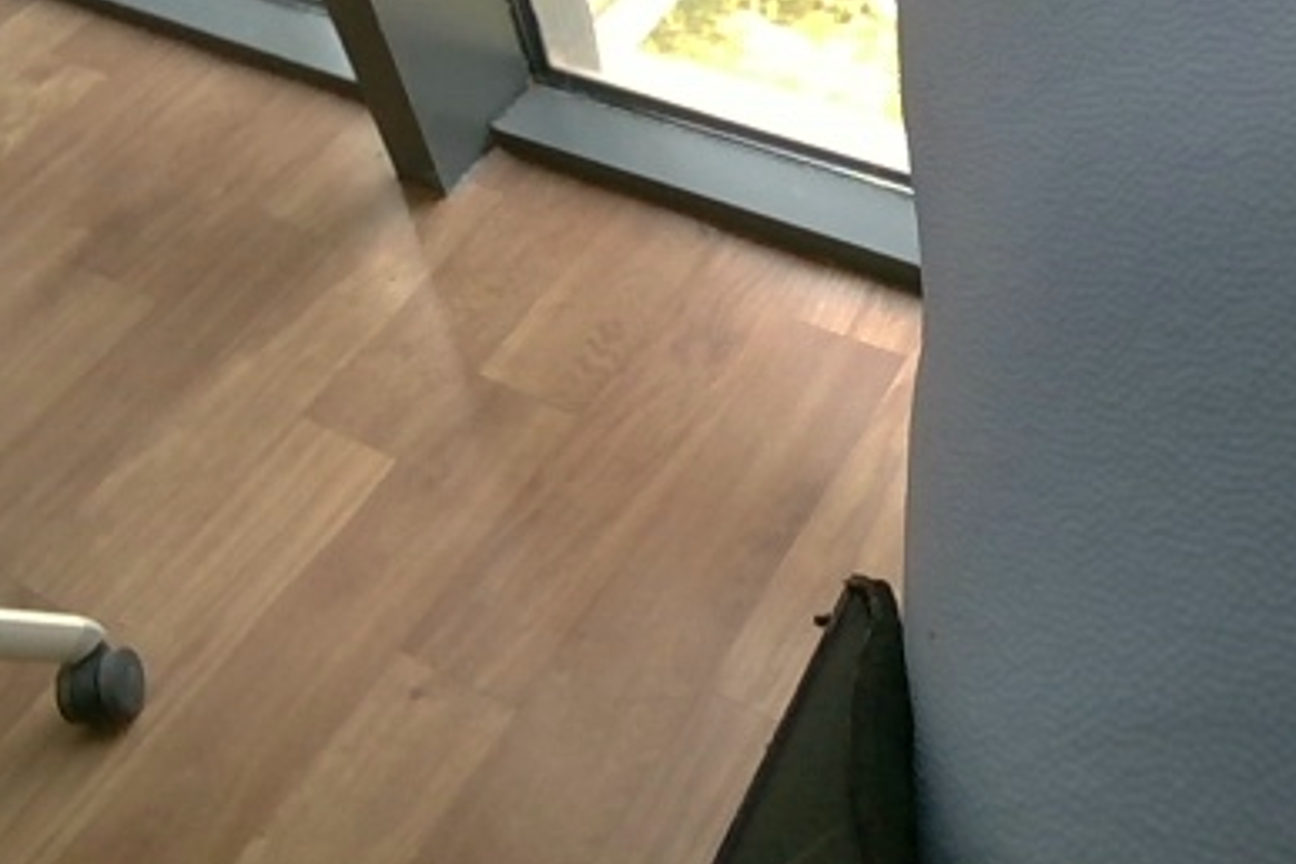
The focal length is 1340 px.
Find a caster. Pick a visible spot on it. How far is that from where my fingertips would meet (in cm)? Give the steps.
Where the fingertips would meet: pixel (911, 620), depth ≈ 10.2 cm
Caster: pixel (102, 688), depth ≈ 89.7 cm
Ahead = object depth - fingertip depth = 89.7 - 10.2 = 79.5 cm
Right of the fingertips ≈ -47.7 cm
Down from the fingertips ≈ 21.5 cm
Total distance = sqrt(ahead^2 + right^2 + down^2) = sqrt(79.5^2 + (-47.7)^2 + 21.5^2) = 95.2 cm
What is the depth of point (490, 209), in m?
1.235
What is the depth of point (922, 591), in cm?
8.2
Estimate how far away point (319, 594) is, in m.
0.961
